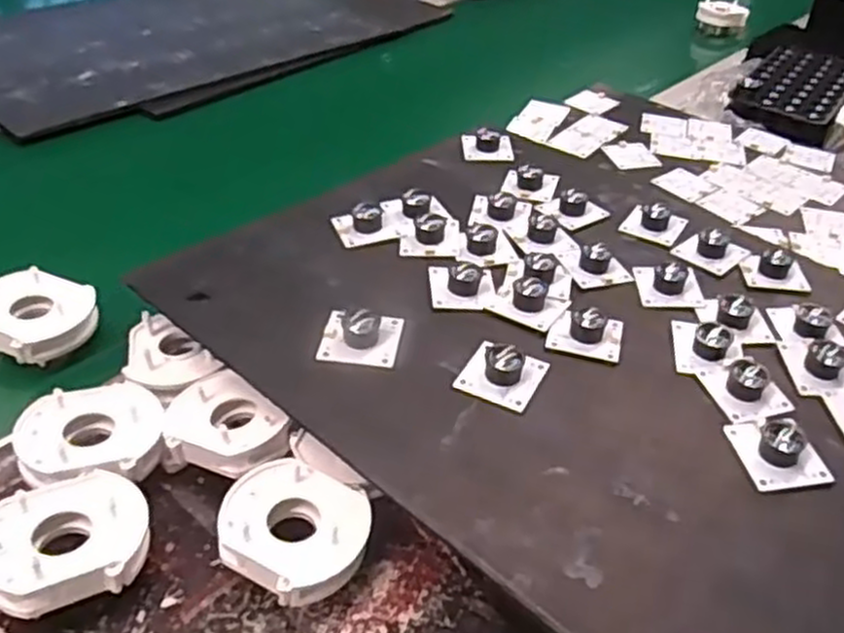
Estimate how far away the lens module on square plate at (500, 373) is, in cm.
43.5
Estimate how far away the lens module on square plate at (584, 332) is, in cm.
47.3
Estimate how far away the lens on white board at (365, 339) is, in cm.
45.0
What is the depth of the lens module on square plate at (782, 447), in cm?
40.9
